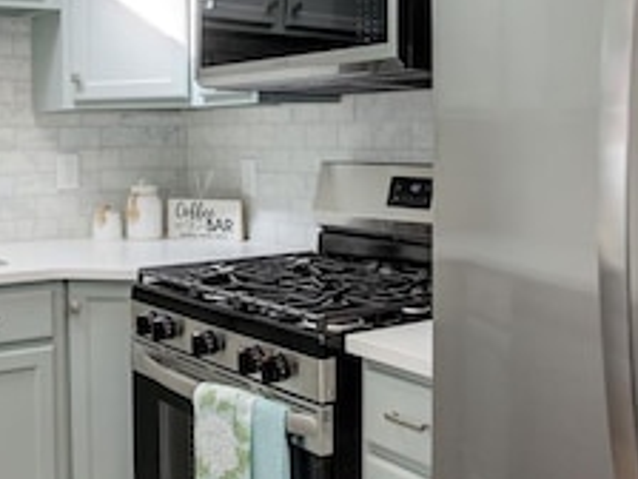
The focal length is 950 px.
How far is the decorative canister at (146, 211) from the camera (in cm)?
327.5
